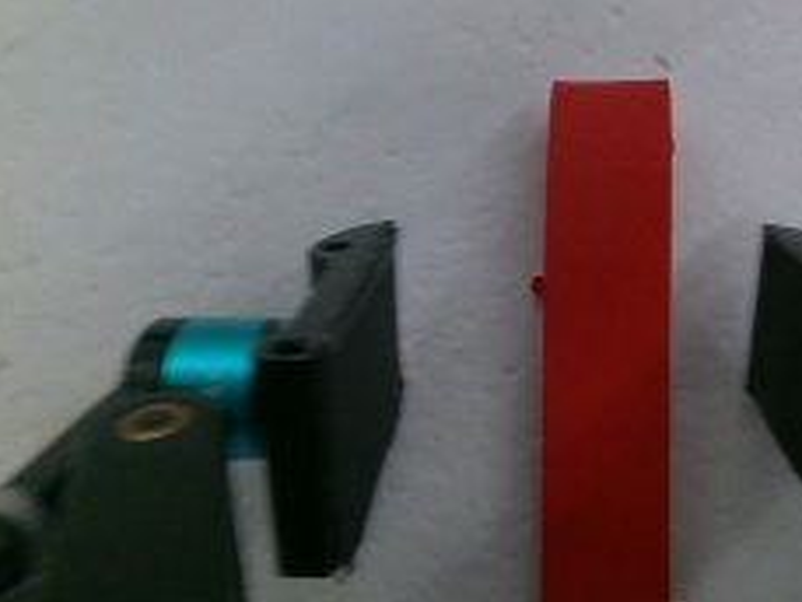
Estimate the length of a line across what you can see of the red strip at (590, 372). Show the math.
True span ≈ 1.6 cm
Opposite edges: (544, 372), (667, 372)
Span in the image = 667 − 544 = 123 px
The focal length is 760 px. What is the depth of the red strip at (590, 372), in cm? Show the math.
Distance = focal length × true span ÷ span in the image = 760 × 1.6 ÷ 123 = 9.9 cm
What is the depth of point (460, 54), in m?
0.119
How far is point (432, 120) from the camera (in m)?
0.117
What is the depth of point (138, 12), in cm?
12.0
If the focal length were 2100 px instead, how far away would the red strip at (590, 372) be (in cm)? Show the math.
Distance = focal length × true span ÷ span in the image = 2100 × 1.6 ÷ 123 = 27.3 cm
